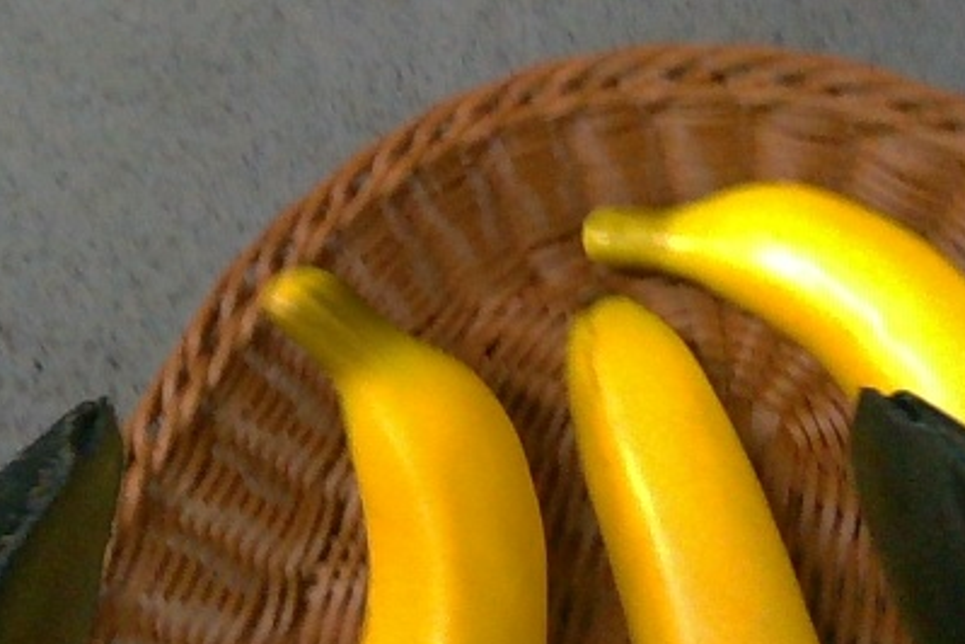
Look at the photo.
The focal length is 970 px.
Q1. In a left-right flipped copy of this image, is the gripper to the right or left of the banana at pixel 721,628?
A1. right

Q2. Which direction, left or right, would you tug the basket at pixel 233,604 to get it farther from the middle of the image?
A2. left

Q3. Panning which way, left or right, would be a mistake if you want the basket at pixel 233,604 centred in the shot?
A3. right

Q4. If the camera turned toward the banana at pixel 721,628 and badly overshot, from which edge of the view would the banana at pixel 721,628 leave, left or right?
A4. left

